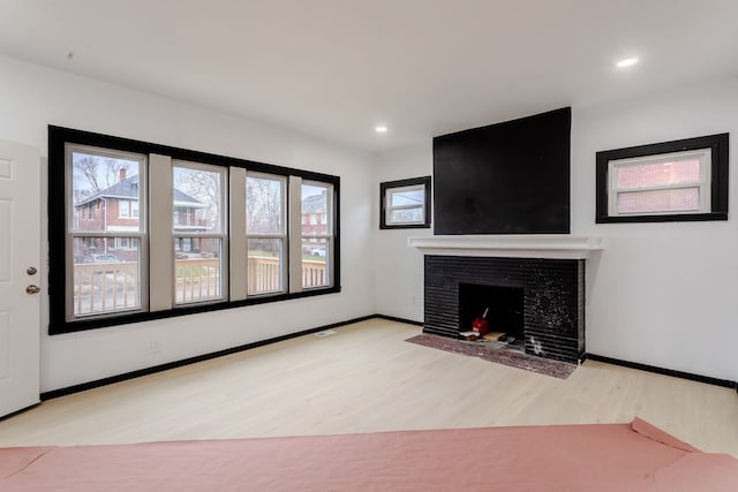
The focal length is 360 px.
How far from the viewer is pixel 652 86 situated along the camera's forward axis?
335cm

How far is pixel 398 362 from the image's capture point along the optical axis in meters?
3.82

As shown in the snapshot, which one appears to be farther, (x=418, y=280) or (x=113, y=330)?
(x=418, y=280)

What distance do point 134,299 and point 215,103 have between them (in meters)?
2.11

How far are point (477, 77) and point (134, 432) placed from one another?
377 centimetres

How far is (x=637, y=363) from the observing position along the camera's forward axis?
142 inches

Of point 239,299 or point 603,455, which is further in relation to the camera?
point 239,299

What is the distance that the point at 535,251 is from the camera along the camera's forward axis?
3.93 meters

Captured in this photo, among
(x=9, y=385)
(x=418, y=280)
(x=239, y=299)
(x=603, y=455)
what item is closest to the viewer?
(x=603, y=455)

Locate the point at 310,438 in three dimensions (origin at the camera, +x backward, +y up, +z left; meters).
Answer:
(-2.33, -1.23, 0.37)

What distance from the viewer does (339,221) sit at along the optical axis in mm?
5348

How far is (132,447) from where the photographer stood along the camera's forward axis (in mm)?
2203

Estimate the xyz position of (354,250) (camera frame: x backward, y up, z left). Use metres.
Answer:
(-5.60, -0.07, 0.22)

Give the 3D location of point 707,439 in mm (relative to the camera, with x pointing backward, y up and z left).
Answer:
(-2332, -1243, -2172)

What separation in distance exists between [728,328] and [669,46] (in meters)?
2.43

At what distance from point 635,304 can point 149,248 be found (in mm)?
4794

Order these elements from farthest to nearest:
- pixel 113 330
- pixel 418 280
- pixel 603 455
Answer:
pixel 418 280
pixel 113 330
pixel 603 455

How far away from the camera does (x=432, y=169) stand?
5121 mm

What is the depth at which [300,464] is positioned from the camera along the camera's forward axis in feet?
6.59

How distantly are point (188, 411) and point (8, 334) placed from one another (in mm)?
1412

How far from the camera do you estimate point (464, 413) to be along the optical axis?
2705mm

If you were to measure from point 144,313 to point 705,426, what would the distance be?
4.57 m
